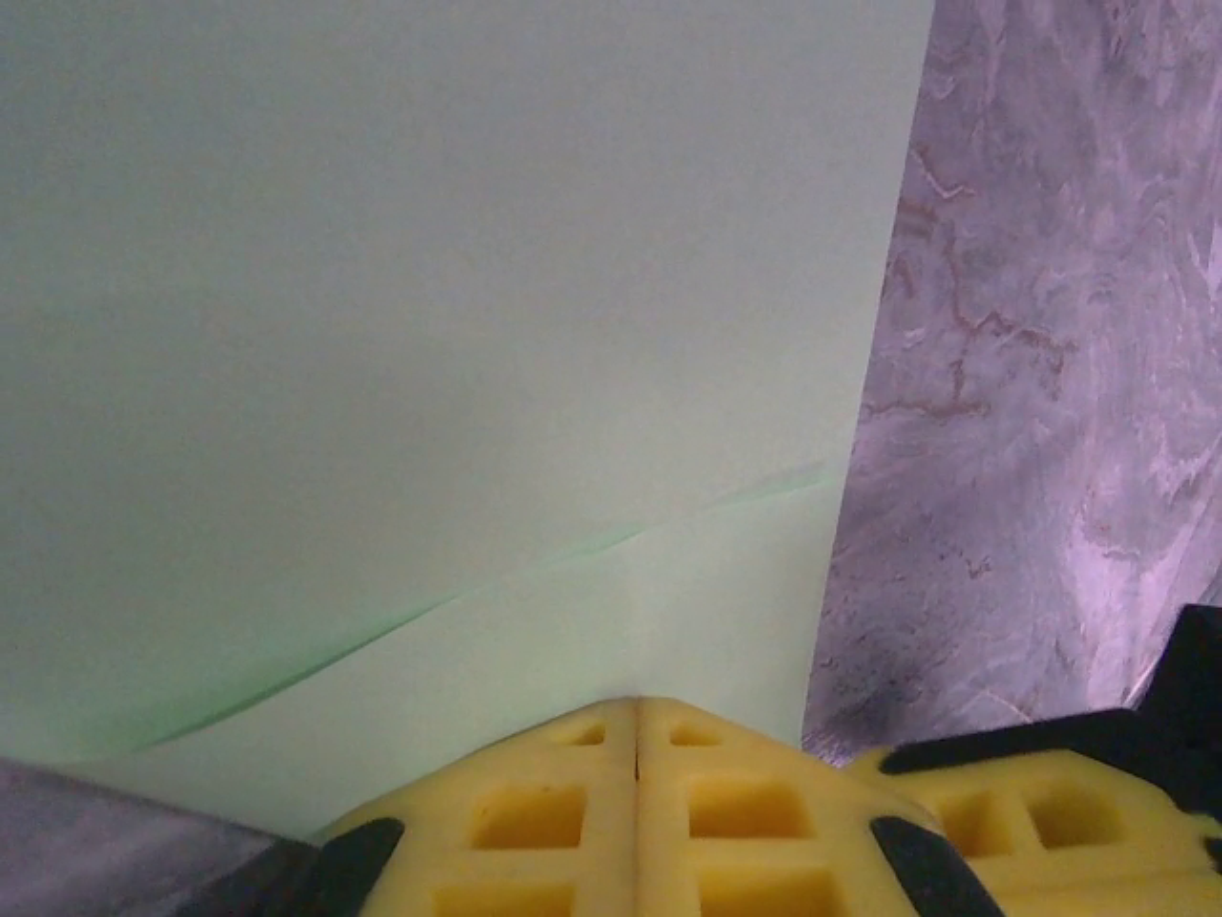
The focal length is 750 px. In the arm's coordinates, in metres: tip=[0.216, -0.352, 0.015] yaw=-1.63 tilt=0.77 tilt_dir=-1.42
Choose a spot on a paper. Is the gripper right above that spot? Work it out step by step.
Paper: pixel (401, 300)
Spot straight below the gripper: (624, 737)
Error right in the picture ≈ -0.025 m
Error up in the picture ≈ 0.055 m
Picture right, in the arm's axes = (cos(yaw), sin(yaw)) = (cos(-1.63), sin(-1.63)) = (-0.059, -0.998)
Picture up, in the arm's axes = (-sin(yaw), cos(yaw)) = (0.998, -0.059)
Move = error right × picture right + error up × picture up = -0.025 × (-0.059, -0.998) + 0.055 × (0.998, -0.059) = (0.056, 0.022) m
New position = tip + move = (0.216, -0.352) + (0.056, 0.022) = (0.272, -0.330) m
Length of the move = √(0.056² + 0.022²) = 0.060 m
Lined up (within 0.02 m)? 0.060 ≥ 0.02, so no
